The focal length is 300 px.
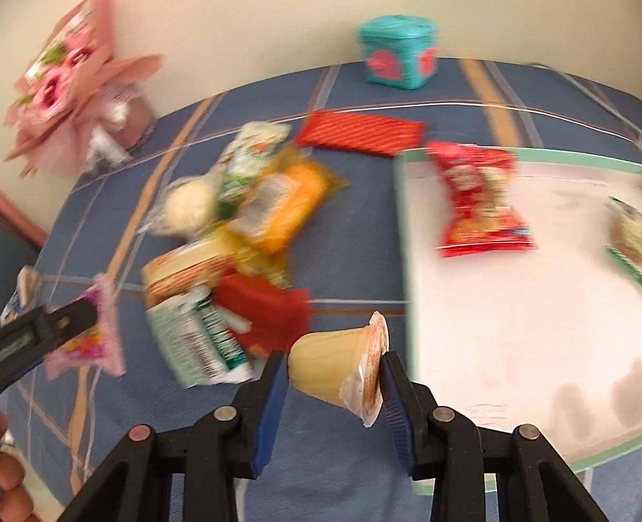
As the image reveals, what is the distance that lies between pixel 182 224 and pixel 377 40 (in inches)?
11.44

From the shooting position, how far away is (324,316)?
0.20m

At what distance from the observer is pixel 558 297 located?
153 mm

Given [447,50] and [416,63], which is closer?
[416,63]

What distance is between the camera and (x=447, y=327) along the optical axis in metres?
0.17

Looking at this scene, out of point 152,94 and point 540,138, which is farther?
point 152,94

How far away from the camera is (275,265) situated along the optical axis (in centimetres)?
21.2

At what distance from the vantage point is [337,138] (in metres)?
0.27

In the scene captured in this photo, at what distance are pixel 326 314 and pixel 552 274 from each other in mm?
167

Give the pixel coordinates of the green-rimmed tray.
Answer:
(404, 279)

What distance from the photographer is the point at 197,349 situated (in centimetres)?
16.8

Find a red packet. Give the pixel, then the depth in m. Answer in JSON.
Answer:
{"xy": [478, 202], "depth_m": 0.173}

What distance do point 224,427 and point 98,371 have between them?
27.4 cm

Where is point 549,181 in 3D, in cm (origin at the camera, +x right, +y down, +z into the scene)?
(20.0, -7.5, 19.6)

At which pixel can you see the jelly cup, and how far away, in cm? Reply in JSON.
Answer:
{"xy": [339, 365], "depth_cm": 10.5}

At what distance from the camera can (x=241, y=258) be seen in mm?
207

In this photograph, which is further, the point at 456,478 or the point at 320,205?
the point at 320,205

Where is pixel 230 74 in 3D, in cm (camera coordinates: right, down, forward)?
(-15.8, -32.5, 42.0)

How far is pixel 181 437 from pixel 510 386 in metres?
0.17

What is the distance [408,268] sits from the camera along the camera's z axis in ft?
0.55
